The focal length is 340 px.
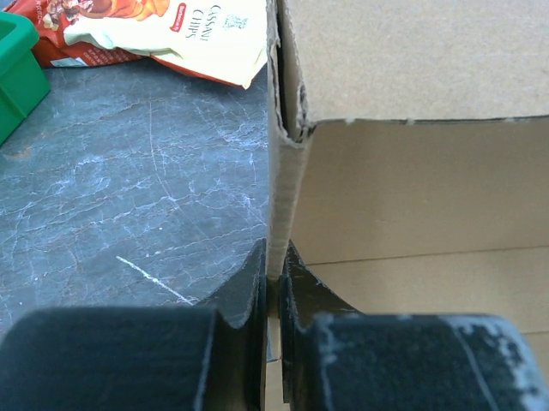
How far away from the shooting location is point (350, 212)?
0.191m

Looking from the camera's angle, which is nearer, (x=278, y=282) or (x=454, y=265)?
(x=278, y=282)

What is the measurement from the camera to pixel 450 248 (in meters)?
0.242

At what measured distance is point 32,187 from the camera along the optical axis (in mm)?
260

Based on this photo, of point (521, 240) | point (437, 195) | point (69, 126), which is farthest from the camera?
point (69, 126)

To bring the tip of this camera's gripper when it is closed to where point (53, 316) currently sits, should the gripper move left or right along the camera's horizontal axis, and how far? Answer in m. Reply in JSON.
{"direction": "left", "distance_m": 0.021}

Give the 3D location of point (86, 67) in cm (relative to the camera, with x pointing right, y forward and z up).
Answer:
(-19.5, 33.5, 14.0)

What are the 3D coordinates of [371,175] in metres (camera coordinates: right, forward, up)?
(0.046, 0.168, 0.015)

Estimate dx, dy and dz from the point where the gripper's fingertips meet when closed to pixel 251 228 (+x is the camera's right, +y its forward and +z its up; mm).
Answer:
(-19, 104, 3)

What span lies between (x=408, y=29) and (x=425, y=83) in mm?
18

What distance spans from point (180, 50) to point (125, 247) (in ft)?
0.615

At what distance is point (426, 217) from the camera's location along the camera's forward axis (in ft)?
0.676

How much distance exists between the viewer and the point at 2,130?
0.891 feet

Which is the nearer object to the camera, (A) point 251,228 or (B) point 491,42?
(B) point 491,42

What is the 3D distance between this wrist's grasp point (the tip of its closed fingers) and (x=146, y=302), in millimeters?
120

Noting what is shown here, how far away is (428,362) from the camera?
1.22 inches

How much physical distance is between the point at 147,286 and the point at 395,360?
0.731 feet

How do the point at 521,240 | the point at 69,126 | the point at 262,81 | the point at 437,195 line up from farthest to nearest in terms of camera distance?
the point at 262,81 → the point at 69,126 → the point at 521,240 → the point at 437,195

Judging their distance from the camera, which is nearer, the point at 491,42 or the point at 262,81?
the point at 491,42

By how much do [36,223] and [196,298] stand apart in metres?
0.134

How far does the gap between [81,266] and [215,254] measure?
9.2 centimetres

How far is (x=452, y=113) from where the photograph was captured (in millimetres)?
65

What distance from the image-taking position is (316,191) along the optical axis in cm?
16.9

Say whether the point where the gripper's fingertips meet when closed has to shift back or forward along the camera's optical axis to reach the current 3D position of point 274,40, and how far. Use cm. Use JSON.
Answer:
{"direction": "back", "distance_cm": 6.9}

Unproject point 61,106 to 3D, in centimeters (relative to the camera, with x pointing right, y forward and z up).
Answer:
(-20.1, 30.6, 9.2)

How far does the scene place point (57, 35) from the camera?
0.988 ft

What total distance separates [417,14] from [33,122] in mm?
331
